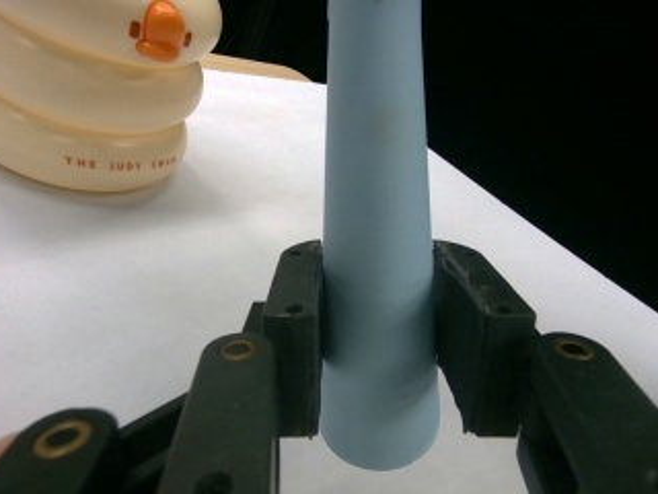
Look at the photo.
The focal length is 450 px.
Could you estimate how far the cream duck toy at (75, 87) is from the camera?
18.2 cm
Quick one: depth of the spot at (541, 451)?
6.8 cm
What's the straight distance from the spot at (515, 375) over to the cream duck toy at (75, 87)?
19.2 cm
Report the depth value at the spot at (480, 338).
7.6 cm
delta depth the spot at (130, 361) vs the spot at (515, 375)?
8.6 cm
